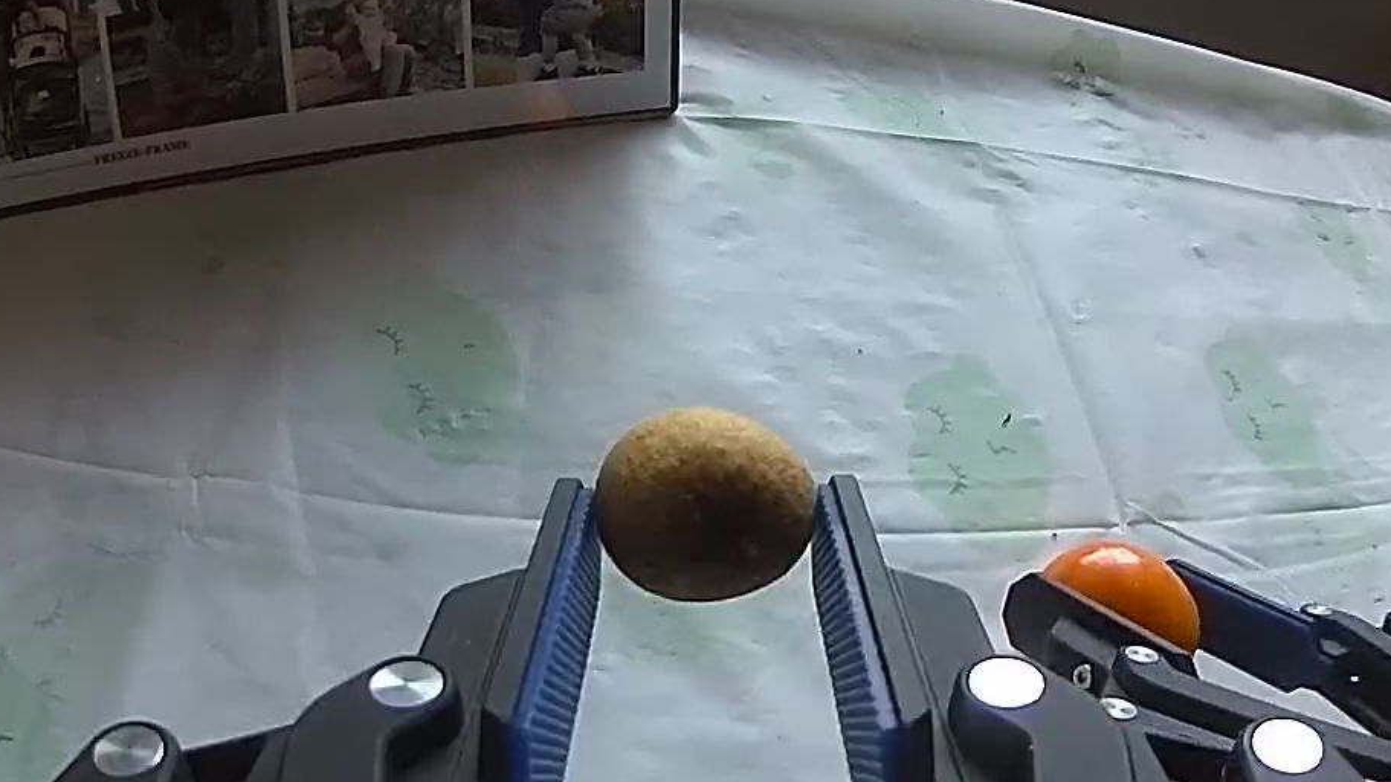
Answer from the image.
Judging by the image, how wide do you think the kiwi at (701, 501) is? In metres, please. approx. 0.028 m
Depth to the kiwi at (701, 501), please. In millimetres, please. approx. 112 mm
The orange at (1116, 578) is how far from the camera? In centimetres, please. approx. 19.0 cm
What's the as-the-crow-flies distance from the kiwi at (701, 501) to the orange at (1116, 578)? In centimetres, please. approx. 13.0 cm
